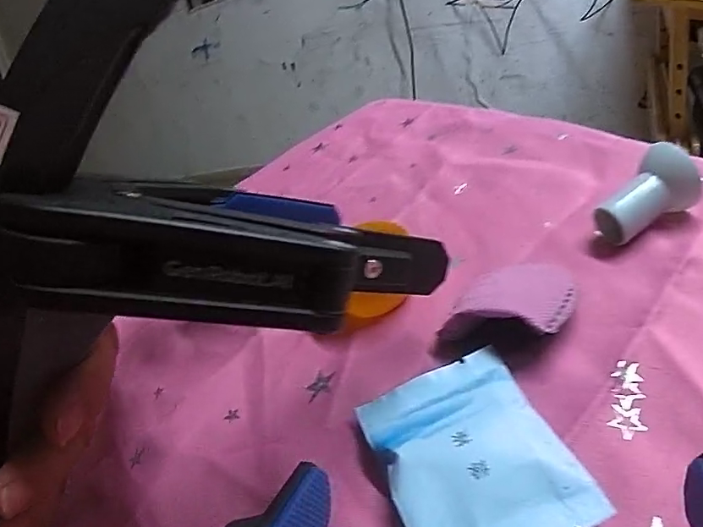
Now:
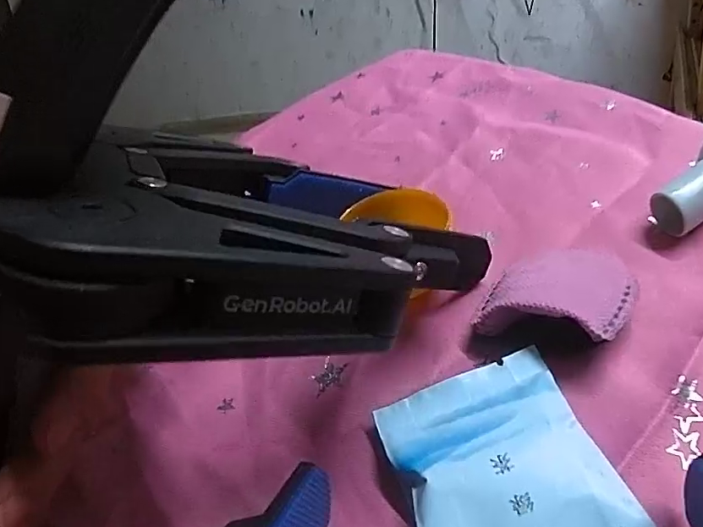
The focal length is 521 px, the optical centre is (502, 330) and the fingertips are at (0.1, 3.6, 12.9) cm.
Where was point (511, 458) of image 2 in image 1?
[468, 434]
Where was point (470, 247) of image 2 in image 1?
[426, 250]
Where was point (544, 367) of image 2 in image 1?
[500, 362]
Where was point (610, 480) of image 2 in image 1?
[555, 449]
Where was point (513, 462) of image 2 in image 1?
[470, 436]
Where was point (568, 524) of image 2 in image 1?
[519, 485]
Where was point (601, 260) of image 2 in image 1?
[548, 268]
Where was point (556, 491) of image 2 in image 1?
[508, 459]
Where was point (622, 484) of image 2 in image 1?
[567, 451]
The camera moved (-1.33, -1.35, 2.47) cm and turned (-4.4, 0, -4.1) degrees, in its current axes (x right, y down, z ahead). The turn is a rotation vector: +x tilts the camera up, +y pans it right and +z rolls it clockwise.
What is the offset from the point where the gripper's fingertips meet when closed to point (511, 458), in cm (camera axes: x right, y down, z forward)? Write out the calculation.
In image 1: (468, 434)
Lens distortion: small
Without the rotation = (468, 434) rotated by (4.4, 0, 4.1) degrees = (463, 390)
Parallax in y = 390 - 458 = -68 px
Pixels from centre = 390 - 330 = 60 px
Depth = (focal length · move down - pixels from centre · move ahead) / parallax = (521 · (-1.35) - 60 · 2.47) / (-68) = (-703.35 - 148.2) / (-68) = -851.55 / (-68) = 12.5 cm
Right of the camera = (x - centre x) · depth / focal length = (511 - 502) · 12.5 / 521 = 0.2 cm
Down from the camera = (y - centre y) · depth / focal length = (458 - 330) · 12.5 / 521 = 3.1 cm
From the fingertips = (right, down, depth) - fingertips = (0.2, 3.1, 12.5) - (0.1, 3.6, 12.9) = (0.1, -0.5, -0.4) cm
Between the fingers? yes
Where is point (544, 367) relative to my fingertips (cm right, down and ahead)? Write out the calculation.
In image 1: (500, 362)
Lens distortion: small
Without the rotation = (500, 362) rotated by (4.4, 0, 4.1) degrees = (499, 322)
Parallax in x = 499 - 544 = -45 px
Pixels from centre = 499 - 502 = -3 px
Depth = (focal length · move right - pixels from centre · move ahead) / parallax = (521 · (-1.33) - (-3) · 2.47) / (-45) = (-692.93 - (-7.41)) / (-45) = -685.52 / (-45) = 15.2 cm
Right of the camera = (x - centre x) · depth / focal length = (544 - 502) · 15.2 / 521 = 1.2 cm
Down from the camera = (y - centre y) · depth / focal length = (367 - 330) · 15.2 / 521 = 1.1 cm
From the fingertips = (right, down, depth) - fingertips = (1.2, 1.1, 15.2) - (0.1, 3.6, 12.9) = (1.1, -2.5, 2.3) cm
Between the fingers? no
